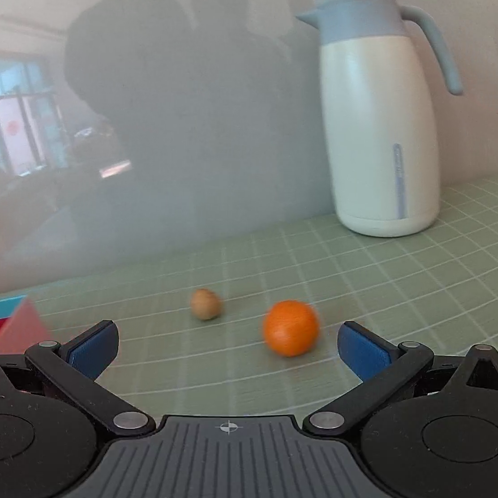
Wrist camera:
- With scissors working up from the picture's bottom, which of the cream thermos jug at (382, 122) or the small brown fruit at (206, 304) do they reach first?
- the small brown fruit
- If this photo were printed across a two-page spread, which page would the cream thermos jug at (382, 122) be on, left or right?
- right
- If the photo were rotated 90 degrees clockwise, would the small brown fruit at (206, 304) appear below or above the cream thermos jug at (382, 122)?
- above
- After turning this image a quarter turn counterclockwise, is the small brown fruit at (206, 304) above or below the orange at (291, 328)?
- below
